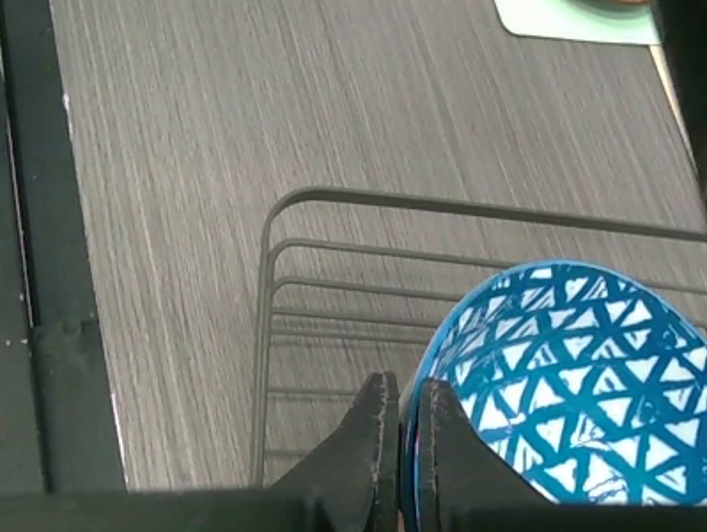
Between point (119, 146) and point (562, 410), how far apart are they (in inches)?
11.46

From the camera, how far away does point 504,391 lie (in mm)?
190

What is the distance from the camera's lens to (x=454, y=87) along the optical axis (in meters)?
0.477

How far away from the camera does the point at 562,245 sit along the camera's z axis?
0.452 metres

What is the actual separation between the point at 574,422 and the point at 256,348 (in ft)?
0.655

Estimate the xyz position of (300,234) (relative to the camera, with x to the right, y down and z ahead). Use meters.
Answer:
(-0.029, -0.017, 0.402)

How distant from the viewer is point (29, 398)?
33.0cm

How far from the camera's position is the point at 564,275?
177mm

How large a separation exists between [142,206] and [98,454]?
0.130 metres

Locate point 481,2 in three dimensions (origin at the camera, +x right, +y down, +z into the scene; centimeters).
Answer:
(9.5, -19.4, 51.7)

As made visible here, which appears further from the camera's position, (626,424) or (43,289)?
(43,289)

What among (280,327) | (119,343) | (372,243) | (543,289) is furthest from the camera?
(372,243)

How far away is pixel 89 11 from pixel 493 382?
13.65 inches

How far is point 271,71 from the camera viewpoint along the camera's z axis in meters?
0.439

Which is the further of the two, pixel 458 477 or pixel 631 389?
pixel 631 389

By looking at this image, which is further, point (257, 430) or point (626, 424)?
point (257, 430)

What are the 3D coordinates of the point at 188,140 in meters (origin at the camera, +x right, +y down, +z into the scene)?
(-0.091, -0.070, 0.406)

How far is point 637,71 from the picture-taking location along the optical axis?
1.775 feet

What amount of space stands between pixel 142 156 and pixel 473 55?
0.241 meters

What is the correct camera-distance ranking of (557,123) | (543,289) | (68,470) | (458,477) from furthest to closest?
(557,123)
(68,470)
(543,289)
(458,477)

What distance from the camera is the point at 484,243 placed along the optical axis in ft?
1.425

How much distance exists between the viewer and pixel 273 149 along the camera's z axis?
1.372ft

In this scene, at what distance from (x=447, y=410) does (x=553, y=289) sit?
0.076 meters
